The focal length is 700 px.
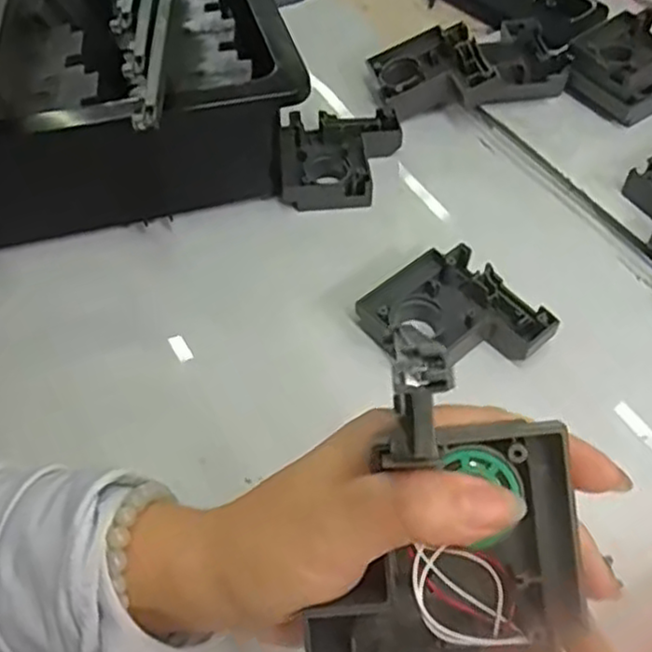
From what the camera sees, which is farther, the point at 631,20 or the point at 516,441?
the point at 631,20

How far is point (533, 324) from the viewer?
37.8cm

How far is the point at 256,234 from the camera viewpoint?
44.8cm

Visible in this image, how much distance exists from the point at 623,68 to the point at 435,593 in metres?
0.41

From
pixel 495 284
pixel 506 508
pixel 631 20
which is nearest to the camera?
pixel 506 508

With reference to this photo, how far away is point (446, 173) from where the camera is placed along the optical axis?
1.552ft

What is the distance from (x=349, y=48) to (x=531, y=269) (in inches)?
11.24

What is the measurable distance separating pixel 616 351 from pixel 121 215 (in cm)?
30.5

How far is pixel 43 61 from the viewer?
399mm

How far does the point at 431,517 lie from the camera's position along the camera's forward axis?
18.7 centimetres

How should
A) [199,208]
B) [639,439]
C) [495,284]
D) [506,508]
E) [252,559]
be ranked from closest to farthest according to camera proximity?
[506,508] < [252,559] < [639,439] < [495,284] < [199,208]

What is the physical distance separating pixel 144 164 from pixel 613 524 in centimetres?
31.2

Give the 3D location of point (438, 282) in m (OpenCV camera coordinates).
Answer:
(0.066, -0.026, 0.407)

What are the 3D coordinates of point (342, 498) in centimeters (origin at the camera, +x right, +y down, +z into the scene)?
(0.5, 4.9, 20.0)

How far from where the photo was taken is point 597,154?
1.595 ft

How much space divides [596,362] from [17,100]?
341 mm

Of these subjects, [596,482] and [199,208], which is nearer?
[596,482]

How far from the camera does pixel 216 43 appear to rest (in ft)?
1.38

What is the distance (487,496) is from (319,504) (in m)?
0.05

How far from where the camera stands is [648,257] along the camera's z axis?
1.427ft

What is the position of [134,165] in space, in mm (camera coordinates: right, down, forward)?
(-109, -91, 404)

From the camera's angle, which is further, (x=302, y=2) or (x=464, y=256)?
(x=302, y=2)

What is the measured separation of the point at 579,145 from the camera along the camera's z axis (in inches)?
19.32
